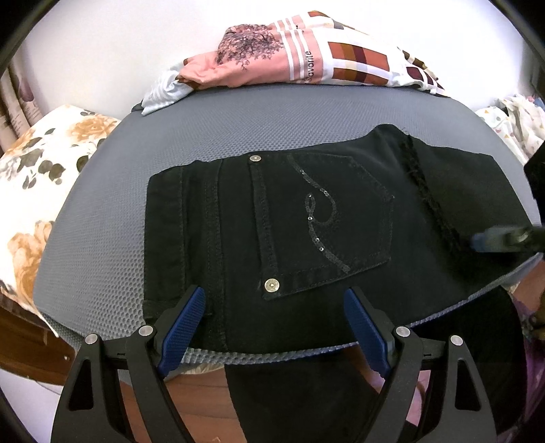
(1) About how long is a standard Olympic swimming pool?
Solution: A standard Olympic swimming pool is 50 metres long.
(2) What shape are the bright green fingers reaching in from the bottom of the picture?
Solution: The fingers at the bottom are blue rather than green, and they are long and tapered.
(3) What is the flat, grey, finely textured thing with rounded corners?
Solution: A grey mat
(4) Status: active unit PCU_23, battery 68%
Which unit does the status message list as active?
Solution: The active unit is PCU_23.
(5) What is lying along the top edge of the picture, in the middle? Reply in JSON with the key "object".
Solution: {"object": "patterned cloth"}
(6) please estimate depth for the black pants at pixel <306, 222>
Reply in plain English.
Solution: Looks like 16.0 cm.
